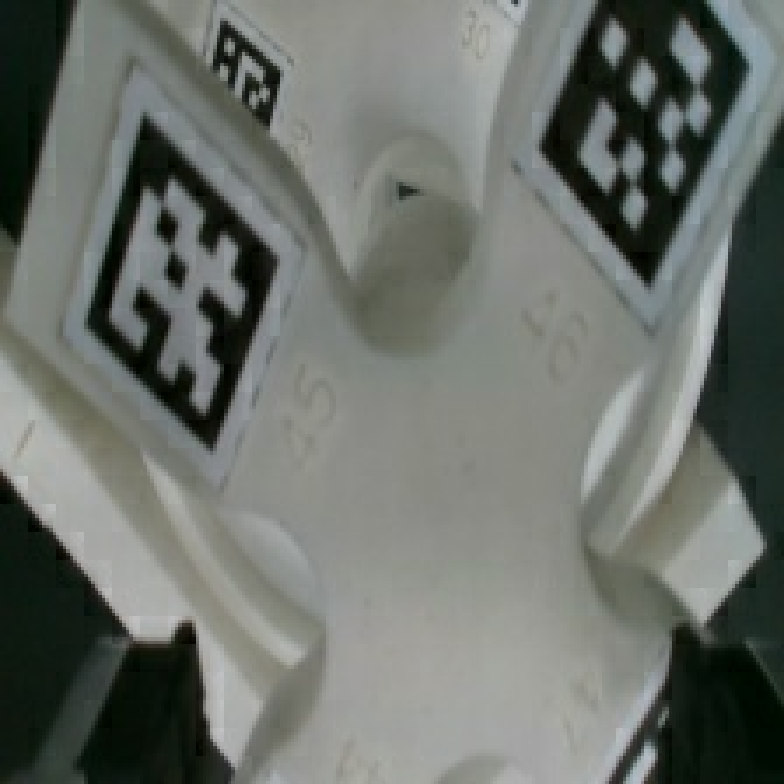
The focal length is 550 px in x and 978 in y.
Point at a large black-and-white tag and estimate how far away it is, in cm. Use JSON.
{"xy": [187, 285], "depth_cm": 7.7}
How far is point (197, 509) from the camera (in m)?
0.203
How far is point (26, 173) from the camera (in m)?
0.188
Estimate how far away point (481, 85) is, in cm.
18.1
